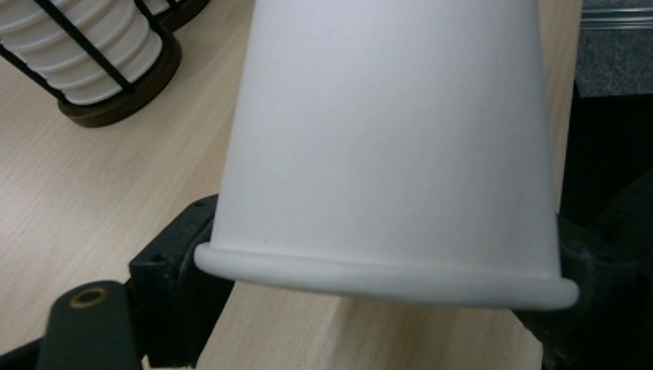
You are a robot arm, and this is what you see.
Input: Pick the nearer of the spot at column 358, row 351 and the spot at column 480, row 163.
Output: the spot at column 480, row 163
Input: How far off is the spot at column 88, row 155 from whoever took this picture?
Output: 257 millimetres
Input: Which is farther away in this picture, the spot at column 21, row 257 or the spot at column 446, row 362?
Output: the spot at column 21, row 257
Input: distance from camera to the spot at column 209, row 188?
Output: 203 millimetres
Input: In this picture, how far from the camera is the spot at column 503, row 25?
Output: 57 millimetres
